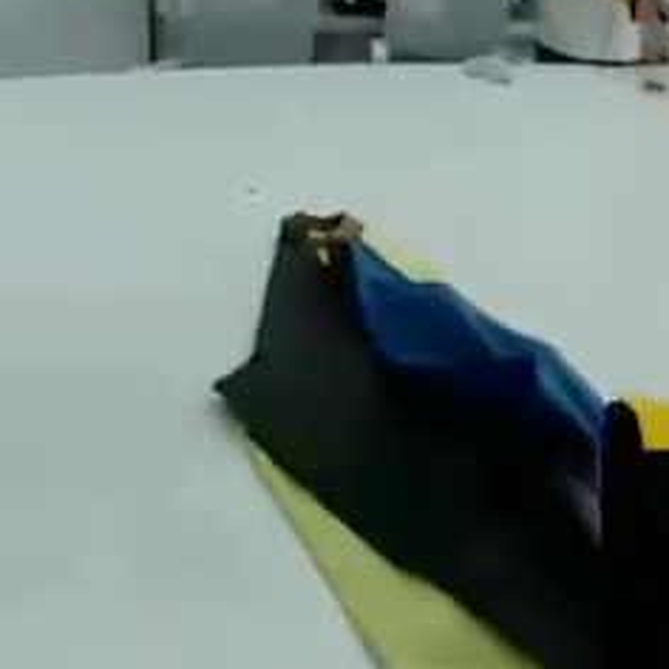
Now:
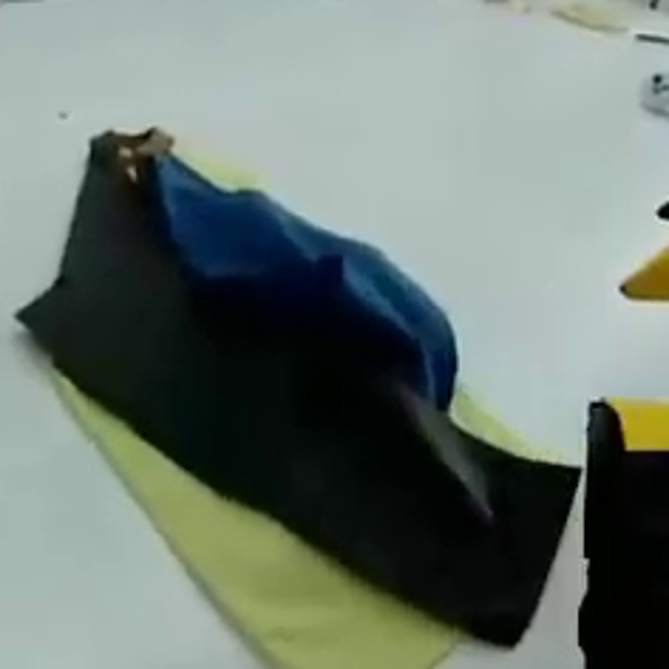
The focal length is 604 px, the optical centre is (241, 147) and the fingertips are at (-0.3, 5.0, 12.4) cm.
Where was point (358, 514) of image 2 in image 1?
[522, 594]
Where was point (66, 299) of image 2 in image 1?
[261, 374]
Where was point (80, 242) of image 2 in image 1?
[274, 320]
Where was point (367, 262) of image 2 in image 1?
[553, 363]
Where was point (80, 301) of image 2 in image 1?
[275, 378]
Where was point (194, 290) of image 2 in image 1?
[386, 377]
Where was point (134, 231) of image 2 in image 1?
[327, 314]
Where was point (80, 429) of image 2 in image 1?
[272, 500]
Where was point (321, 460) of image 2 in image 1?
[497, 545]
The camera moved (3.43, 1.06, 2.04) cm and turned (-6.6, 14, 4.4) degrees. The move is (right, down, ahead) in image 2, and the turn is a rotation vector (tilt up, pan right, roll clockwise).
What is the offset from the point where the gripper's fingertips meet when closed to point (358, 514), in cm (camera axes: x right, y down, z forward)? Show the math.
Match in image 1: (522, 594)
Lens distortion: too large to triangulate
Estimated depth ≈ 20.1 cm
Right of the camera ≈ 4.6 cm
Down from the camera ≈ 14.3 cm
Offset = (right, down, depth) − fingertips = (4.6, 14.3, 20.1) − (-0.3, 5.0, 12.4) = (4.9, 9.3, 7.7) cm
Between the fingers? no
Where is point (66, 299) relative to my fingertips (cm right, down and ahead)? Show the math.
Match in image 1: (261, 374)
Lens distortion: too large to triangulate
Estimated depth ≈ 30.8 cm
Right of the camera ≈ -9.4 cm
Down from the camera ≈ 8.2 cm
Offset = (right, down, depth) − fingertips = (-9.4, 8.2, 30.8) − (-0.3, 5.0, 12.4) = (-9.1, 3.2, 18.4) cm
Between the fingers? no
